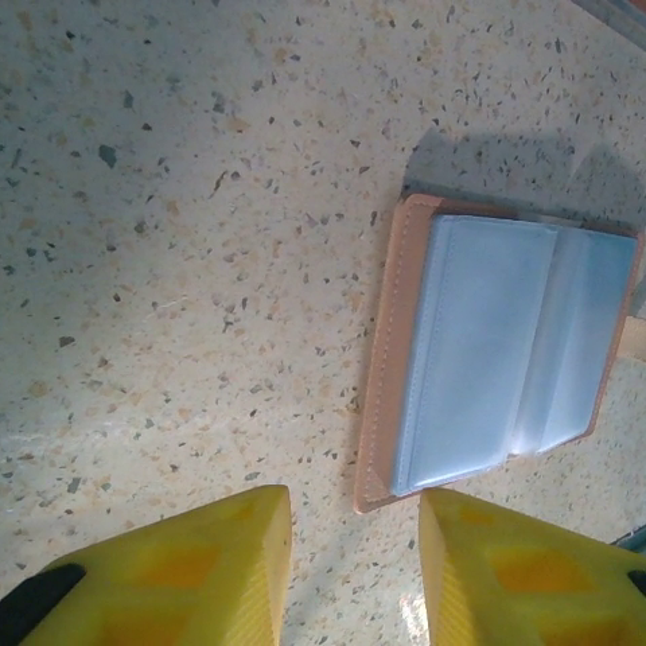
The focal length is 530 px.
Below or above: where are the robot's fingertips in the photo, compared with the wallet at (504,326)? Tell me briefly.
The robot's fingertips appear below the wallet at (504,326) in the photo.
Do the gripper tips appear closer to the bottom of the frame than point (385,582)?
No.
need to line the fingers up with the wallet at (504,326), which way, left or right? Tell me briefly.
With the gripper as reference, the wallet at (504,326) sits to the right.
